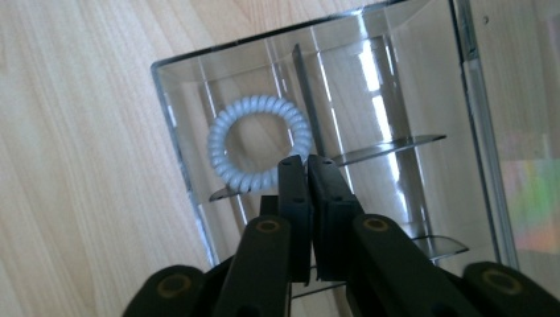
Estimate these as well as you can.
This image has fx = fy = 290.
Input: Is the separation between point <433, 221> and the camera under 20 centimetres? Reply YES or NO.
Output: YES
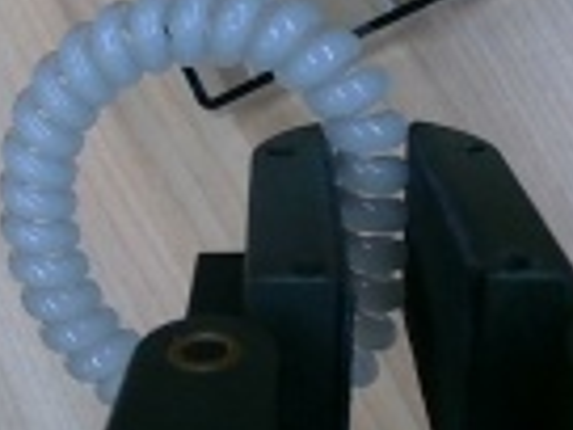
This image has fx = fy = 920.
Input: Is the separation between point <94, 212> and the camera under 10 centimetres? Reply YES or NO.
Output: NO
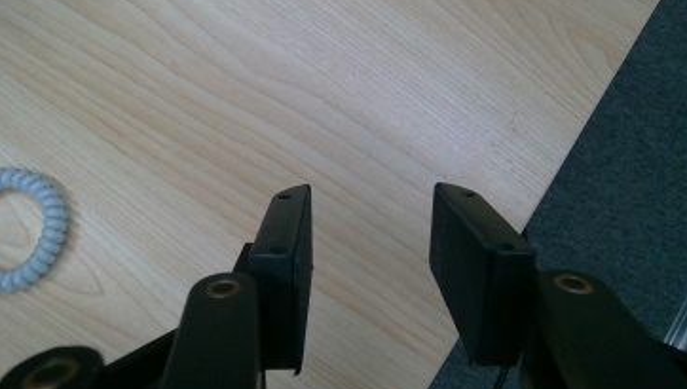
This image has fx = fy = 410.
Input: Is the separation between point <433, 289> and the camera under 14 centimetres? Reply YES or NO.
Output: NO
